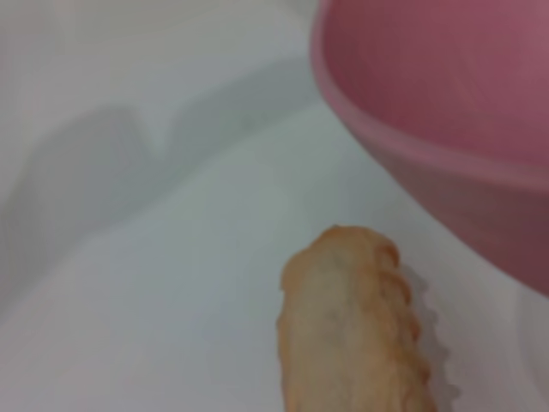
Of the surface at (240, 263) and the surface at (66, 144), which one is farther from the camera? surface at (66, 144)
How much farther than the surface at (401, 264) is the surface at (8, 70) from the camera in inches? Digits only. 7.4
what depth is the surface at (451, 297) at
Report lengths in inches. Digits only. 9.6
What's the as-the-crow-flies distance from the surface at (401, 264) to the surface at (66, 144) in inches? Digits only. 9.8
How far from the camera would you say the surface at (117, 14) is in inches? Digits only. 18.7
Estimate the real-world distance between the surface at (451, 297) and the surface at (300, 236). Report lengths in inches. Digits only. 3.3
